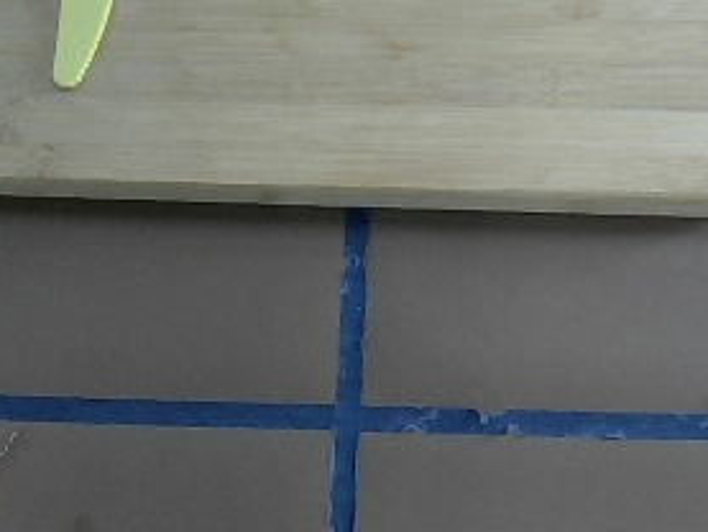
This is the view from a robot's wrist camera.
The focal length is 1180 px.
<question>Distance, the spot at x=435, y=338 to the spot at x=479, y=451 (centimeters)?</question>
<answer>4.6 centimeters</answer>
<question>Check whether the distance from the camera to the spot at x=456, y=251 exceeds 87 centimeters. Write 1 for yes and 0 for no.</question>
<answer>0</answer>
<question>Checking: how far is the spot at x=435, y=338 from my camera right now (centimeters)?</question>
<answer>44.3 centimeters</answer>
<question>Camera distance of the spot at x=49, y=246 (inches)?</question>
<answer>18.8 inches</answer>
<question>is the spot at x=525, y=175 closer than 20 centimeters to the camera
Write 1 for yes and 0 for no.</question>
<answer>0</answer>
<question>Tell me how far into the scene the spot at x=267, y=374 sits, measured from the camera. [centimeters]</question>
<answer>44.8 centimeters</answer>
